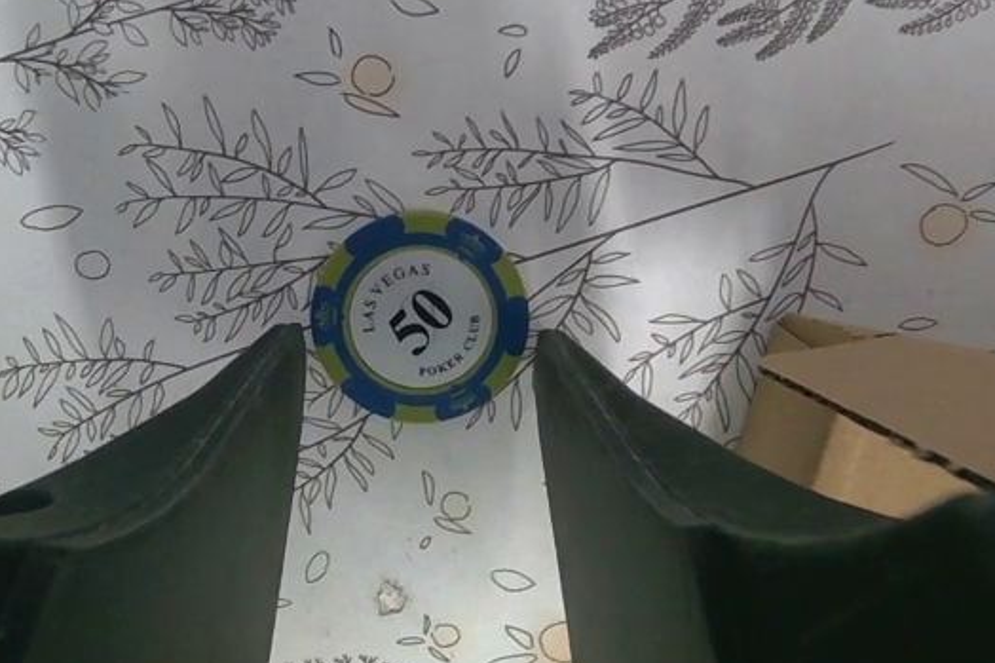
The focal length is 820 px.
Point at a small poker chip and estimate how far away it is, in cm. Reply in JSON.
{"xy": [418, 304], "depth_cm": 15.0}
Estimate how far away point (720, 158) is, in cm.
14.7
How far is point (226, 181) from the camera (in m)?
0.148
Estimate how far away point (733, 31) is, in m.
0.143
